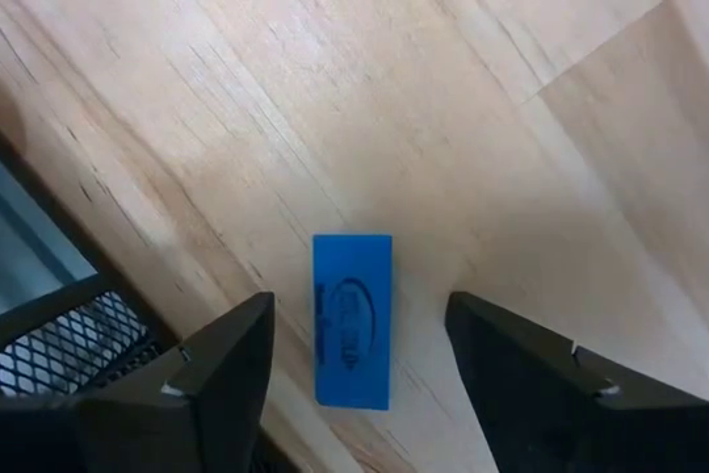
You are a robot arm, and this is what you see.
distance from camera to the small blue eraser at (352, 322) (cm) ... 10.5
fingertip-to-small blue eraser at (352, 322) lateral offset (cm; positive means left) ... 0.5
